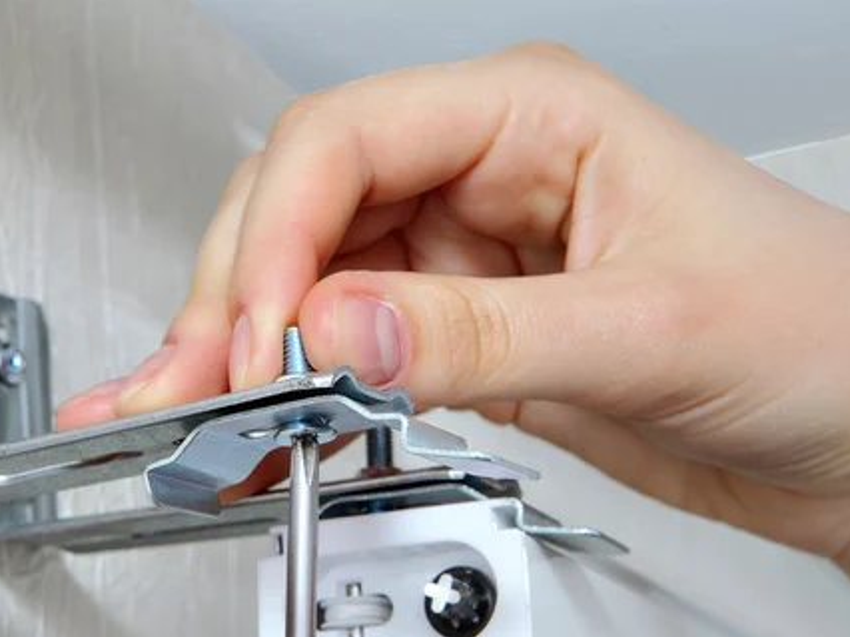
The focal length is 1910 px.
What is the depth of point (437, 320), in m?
0.45
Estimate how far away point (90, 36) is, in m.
0.58
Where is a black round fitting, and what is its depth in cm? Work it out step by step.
Pixel: (465, 606)
Endpoints: (445, 636), (481, 572)
Apparent span = √((481 - 445)² + (636 - 572)²) = 73 px
Physical span ≈ 1.6 cm
Distance = focal length × physical span / apparent span = 1910 × 1.6 / 73 = 41.9 cm
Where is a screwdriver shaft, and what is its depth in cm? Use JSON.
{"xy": [302, 576], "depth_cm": 37.9}
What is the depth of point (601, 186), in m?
0.52
